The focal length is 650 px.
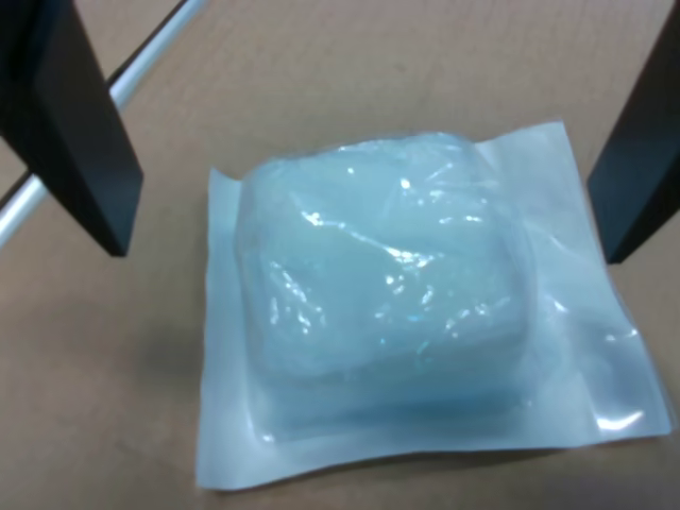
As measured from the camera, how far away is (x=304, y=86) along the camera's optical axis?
18.2 cm

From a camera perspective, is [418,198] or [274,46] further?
[274,46]

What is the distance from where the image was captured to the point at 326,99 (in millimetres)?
178

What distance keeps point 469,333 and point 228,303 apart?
0.054 m

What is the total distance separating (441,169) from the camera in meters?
0.125

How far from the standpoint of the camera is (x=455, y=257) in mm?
113

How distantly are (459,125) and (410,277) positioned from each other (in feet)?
0.235

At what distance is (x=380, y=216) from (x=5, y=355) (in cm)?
8.4

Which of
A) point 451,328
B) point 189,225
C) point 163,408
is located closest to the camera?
point 451,328

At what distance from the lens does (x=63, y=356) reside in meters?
0.137

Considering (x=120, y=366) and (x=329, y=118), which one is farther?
(x=329, y=118)

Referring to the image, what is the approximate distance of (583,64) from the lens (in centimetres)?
18.1

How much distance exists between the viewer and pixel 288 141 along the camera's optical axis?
0.170 metres

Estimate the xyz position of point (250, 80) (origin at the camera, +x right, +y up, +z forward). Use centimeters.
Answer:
(-2.6, 4.9, 18.5)

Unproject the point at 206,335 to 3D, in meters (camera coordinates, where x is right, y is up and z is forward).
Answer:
(-0.028, -0.017, 0.136)

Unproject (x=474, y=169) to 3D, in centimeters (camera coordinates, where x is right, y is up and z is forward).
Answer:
(2.5, 1.6, 12.7)

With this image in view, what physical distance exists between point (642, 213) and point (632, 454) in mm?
47

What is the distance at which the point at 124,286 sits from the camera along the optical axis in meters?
0.146

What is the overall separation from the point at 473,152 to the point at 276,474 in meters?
0.072

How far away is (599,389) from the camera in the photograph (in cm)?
12.5

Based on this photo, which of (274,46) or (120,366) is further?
(274,46)

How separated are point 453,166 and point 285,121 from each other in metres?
0.063

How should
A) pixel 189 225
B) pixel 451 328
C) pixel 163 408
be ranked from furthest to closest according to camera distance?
1. pixel 189 225
2. pixel 163 408
3. pixel 451 328
